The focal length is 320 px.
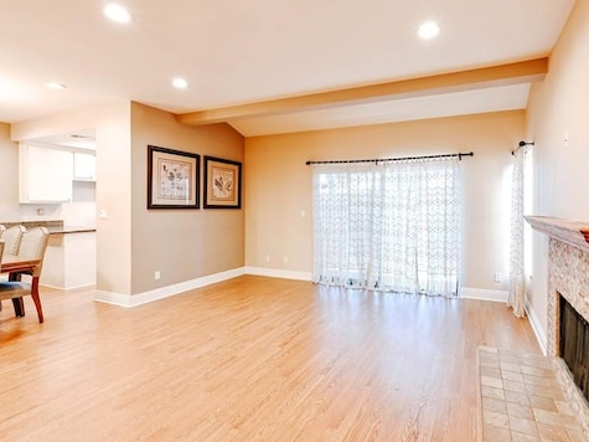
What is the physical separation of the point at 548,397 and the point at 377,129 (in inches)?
155

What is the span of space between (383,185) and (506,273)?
6.73 ft

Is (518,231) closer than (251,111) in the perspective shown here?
Yes

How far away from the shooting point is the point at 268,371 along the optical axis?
8.61 ft

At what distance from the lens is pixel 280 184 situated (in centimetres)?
588

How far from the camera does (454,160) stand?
4201 millimetres

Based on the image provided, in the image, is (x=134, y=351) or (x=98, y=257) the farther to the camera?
(x=98, y=257)

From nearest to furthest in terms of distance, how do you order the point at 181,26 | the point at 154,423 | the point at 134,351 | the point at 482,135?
1. the point at 154,423
2. the point at 181,26
3. the point at 134,351
4. the point at 482,135

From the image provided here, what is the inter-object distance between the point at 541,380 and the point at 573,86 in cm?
197

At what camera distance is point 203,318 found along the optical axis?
12.8 ft

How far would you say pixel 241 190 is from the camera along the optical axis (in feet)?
20.4

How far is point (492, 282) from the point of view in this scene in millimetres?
4142

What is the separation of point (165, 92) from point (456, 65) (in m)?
3.20

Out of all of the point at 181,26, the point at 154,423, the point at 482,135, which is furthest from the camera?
the point at 482,135

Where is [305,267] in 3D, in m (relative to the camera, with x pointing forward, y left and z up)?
(5.70, -0.23, -0.80)

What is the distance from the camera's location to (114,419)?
2150 millimetres

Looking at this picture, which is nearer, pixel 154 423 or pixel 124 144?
pixel 154 423

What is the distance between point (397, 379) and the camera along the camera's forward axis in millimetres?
2399

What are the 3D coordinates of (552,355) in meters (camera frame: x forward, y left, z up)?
(2.24, -1.93, -1.00)

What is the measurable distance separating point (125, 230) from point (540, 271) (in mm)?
4756

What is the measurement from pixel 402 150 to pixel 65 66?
403 cm

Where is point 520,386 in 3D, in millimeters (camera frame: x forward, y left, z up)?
(2044, -1516, -1107)

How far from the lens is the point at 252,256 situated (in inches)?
247
